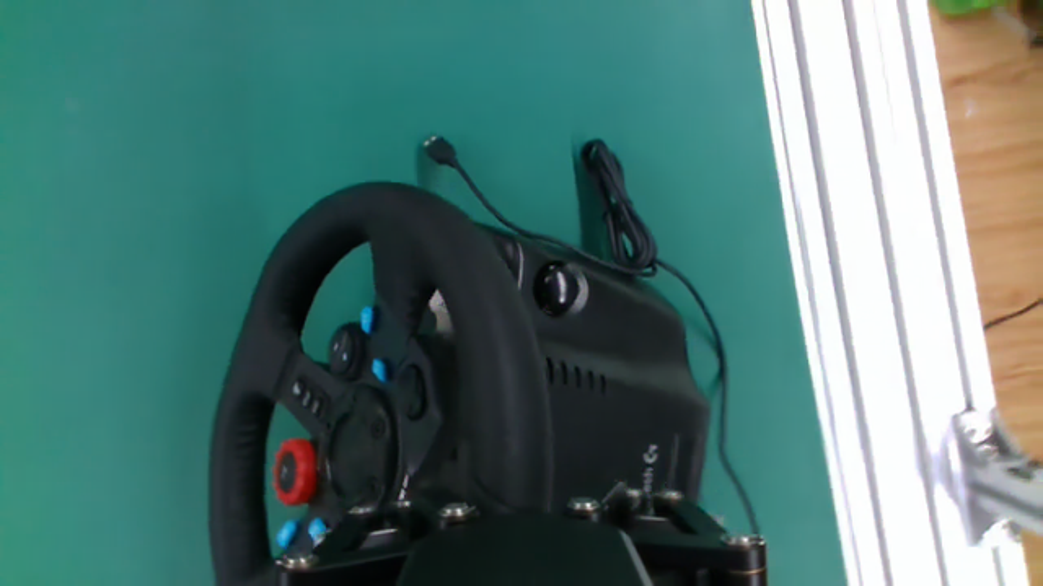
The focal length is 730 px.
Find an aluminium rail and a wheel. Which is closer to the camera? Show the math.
Aluminium rail: pixel (874, 279), depth ≈ 54.8 cm
Wheel: pixel (427, 375), depth ≈ 33.6 cm
Depths: 33.6 < 54.8
Closer to the camera: wheel
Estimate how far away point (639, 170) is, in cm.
54.3
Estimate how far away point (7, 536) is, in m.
0.546
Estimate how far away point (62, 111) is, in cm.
54.2
